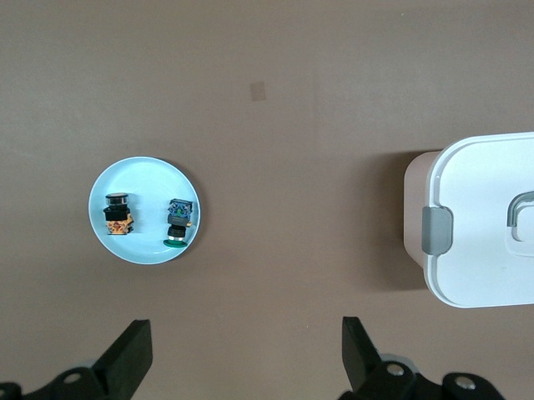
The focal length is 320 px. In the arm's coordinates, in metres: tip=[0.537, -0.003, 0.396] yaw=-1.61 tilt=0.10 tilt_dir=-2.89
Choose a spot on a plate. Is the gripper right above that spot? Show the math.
Plate: pixel (151, 181)
Spot straight below the gripper: (257, 197)
Error right in the picture ≈ -0.179 m
Error up in the picture ≈ 0.033 m
Picture right, in the arm's axes = (cos(yaw), sin(yaw)) = (cos(-1.61), sin(-1.61)) = (-0.039, -0.999)
Picture up, in the arm's axes = (-sin(yaw), cos(yaw)) = (0.999, -0.039)
Move = error right × picture right + error up × picture up = -0.179 × (-0.039, -0.999) + 0.033 × (0.999, -0.039) = (0.040, 0.178) m
Target = tip + move = (0.537, -0.003) + (0.040, 0.178) = (0.577, 0.175) m
Length of the move = √(0.040² + 0.178²) = 0.182 m
Lined up (within 0.02 m)? 0.182 ≥ 0.02, so no
